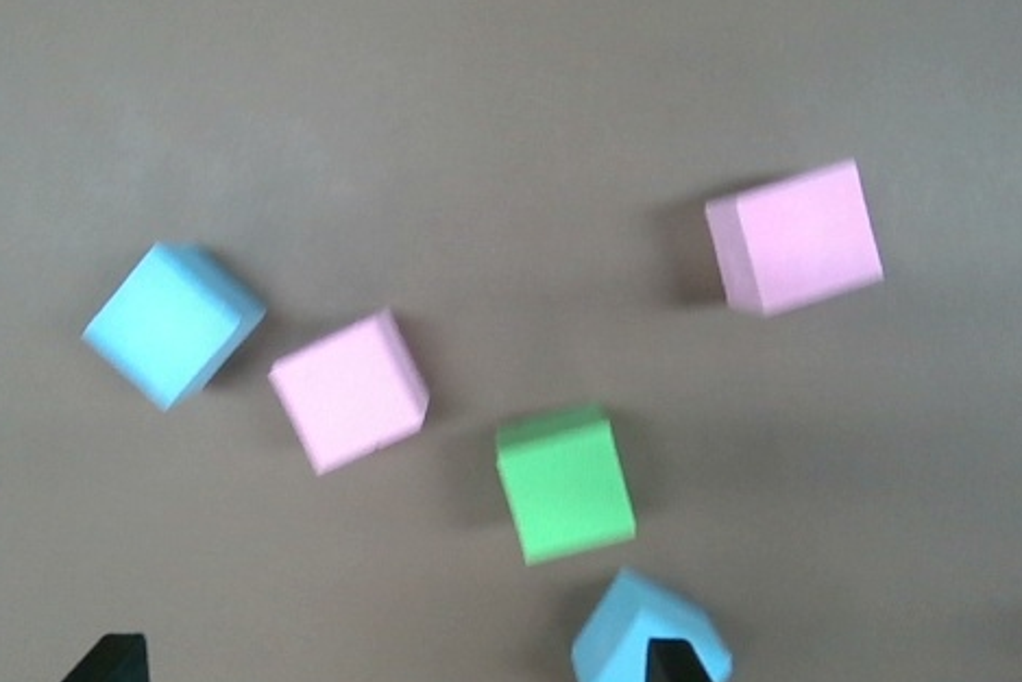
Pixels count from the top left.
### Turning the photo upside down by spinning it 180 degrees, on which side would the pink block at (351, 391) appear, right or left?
Right

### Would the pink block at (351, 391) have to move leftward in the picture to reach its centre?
No

